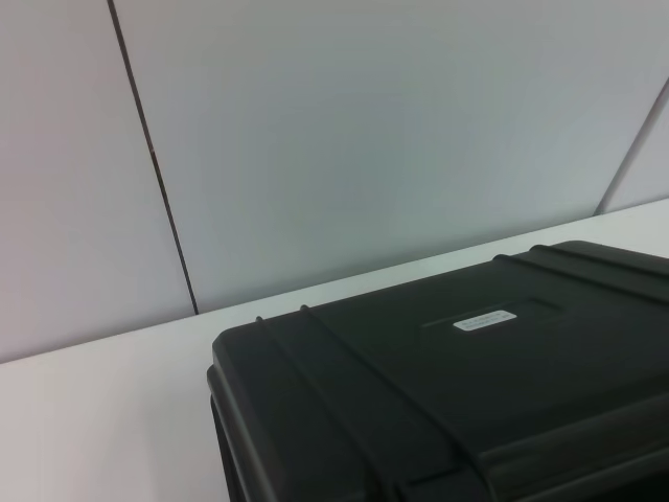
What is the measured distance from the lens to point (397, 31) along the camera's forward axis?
1.655 feet

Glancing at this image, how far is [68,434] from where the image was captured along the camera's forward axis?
543mm

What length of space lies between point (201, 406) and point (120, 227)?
0.171 metres

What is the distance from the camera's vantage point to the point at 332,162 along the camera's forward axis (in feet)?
1.919

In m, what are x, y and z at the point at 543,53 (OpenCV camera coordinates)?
(0.187, -0.183, 0.577)

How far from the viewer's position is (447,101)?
1.903 feet

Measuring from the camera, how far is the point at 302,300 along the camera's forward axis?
688 mm

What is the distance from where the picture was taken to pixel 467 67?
0.557 m

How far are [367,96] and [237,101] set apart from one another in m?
0.112

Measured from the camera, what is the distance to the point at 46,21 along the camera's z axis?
1.343 feet

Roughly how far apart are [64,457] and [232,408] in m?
0.232

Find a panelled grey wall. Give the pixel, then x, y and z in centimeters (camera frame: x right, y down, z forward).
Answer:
(366, 137), at (2.9, -10.9, 57.6)

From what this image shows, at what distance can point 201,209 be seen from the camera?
573mm

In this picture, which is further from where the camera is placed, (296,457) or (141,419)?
(141,419)

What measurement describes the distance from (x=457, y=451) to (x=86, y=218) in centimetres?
37.4

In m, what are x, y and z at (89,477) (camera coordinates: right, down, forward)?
(-0.192, 0.172, 0.508)

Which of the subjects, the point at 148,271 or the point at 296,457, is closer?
the point at 296,457

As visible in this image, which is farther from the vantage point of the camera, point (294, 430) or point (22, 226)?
point (22, 226)
